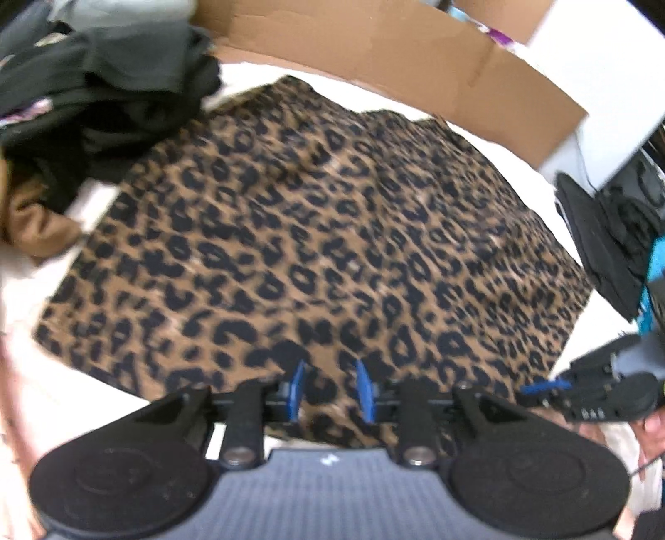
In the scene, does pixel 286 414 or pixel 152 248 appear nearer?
pixel 286 414

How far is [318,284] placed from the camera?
0.714 feet

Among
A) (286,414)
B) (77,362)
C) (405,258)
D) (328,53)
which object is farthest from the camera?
(328,53)

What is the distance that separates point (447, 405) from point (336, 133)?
0.309 meters

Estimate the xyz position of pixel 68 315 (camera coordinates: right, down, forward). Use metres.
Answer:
(-0.175, 0.018, 0.151)

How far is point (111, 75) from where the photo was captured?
0.524ft

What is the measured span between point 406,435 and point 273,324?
0.139 meters

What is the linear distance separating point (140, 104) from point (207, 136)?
0.250ft

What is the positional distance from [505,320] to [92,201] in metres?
0.408

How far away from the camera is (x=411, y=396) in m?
0.089

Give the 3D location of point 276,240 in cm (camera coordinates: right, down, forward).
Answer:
(-4.0, -3.6, 22.6)

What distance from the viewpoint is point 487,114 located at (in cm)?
49.3

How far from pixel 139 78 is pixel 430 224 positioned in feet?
1.006

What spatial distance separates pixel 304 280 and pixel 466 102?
1.762 ft

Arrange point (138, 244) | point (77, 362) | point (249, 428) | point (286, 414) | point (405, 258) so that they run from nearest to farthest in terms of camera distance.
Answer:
point (249, 428), point (286, 414), point (77, 362), point (138, 244), point (405, 258)

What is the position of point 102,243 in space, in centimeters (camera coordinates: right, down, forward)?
(-16.9, -3.3, 18.2)

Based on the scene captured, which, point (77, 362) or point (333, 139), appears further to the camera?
point (333, 139)

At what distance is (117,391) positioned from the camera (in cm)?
14.7

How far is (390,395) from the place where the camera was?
97mm

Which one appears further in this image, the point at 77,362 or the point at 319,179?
the point at 319,179

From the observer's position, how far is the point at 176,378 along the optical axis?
0.161 metres

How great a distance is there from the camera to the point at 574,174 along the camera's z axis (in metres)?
0.470

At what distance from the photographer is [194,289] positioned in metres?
0.190
